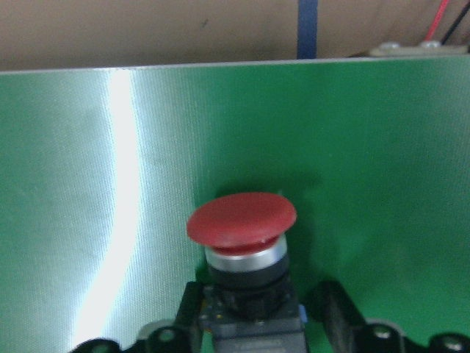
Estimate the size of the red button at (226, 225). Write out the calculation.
True span: about 3.9 cm
Endpoints: (187, 232), (296, 214)
Span in the image = sqrt((296 - 187)^2 + (232 - 214)^2) = 110 px
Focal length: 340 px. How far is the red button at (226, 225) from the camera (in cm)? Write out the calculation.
Depth = focal length * true span / span in the image = 340 * 3.9 / 110 = 12.1 cm
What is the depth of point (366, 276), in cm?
14.2
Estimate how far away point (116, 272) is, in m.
0.15
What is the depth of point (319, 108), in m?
0.13
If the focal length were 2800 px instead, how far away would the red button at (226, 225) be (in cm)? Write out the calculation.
Depth = focal length * true span / span in the image = 2800 * 3.9 / 110 = 99.3 cm
